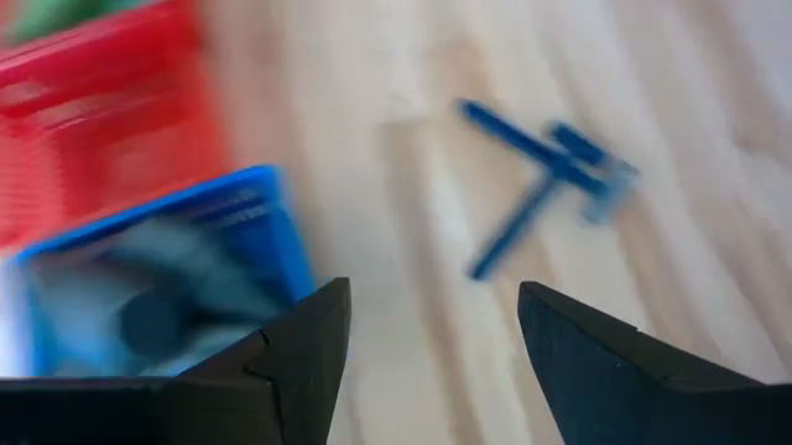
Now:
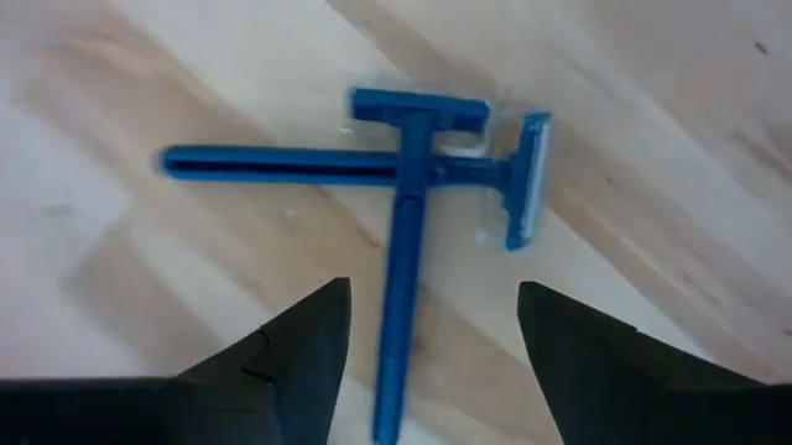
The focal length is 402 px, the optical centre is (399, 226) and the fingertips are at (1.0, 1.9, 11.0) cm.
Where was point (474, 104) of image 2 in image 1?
[597, 151]
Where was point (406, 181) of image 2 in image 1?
[557, 169]
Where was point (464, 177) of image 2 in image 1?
[580, 181]
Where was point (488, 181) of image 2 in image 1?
[590, 189]
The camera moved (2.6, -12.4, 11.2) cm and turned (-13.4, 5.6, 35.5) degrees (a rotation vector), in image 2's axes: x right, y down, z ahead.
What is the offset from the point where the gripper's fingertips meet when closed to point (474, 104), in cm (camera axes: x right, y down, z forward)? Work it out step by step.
Match in image 1: (597, 151)
Lens distortion: small
Without the rotation = (597, 151) rotated by (13.4, -5.6, -35.5) degrees = (457, -42)
Disparity in y = -42 − 104 = -146 px
Pixels from centre = -42 − 226 = -268 px
Depth = (focal length × move down − pixels from centre × move ahead) ÷ disparity = (402 × (-12.4) − (-268) × 11.2) ÷ (-146) = (-4984.8 − (-3001.6)) ÷ (-146) = -1983.2 ÷ (-146) = 13.6 cm
Right of the camera = (x − centre x) × depth ÷ focal length = (474 − 399) × 13.6 ÷ 402 = 2.5 cm
Down from the camera = (y − centre y) × depth ÷ focal length = (104 − 226) × 13.6 ÷ 402 = -4.1 cm
Offset = (right, down, depth) − fingertips = (2.5, -4.1, 13.6) − (1.0, 1.9, 11.0) = (1.5, -6.0, 2.6) cm
Between the fingers? no
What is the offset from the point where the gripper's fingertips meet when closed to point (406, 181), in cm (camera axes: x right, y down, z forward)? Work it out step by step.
Match in image 1: (557, 169)
Lens distortion: small
Without the rotation = (557, 169) rotated by (13.4, -5.6, -35.5) degrees = (432, 0)
Disparity in y = 0 − 181 = -181 px
Pixels from centre = 0 − 226 = -226 px
Depth = (focal length × move down − pixels from centre × move ahead) ÷ disparity = (402 × (-12.4) − (-226) × 11.2) ÷ (-181) = (-4984.8 − (-2531.2)) ÷ (-181) = -2453.6 ÷ (-181) = 13.6 cm
Right of the camera = (x − centre x) × depth ÷ focal length = (406 − 399) × 13.6 ÷ 402 = 0.2 cm
Down from the camera = (y − centre y) × depth ÷ focal length = (181 − 226) × 13.6 ÷ 402 = -1.5 cm
Offset = (right, down, depth) − fingertips = (0.2, -1.5, 13.6) − (1.0, 1.9, 11.0) = (-0.8, -3.4, 2.6) cm
Between the fingers? no
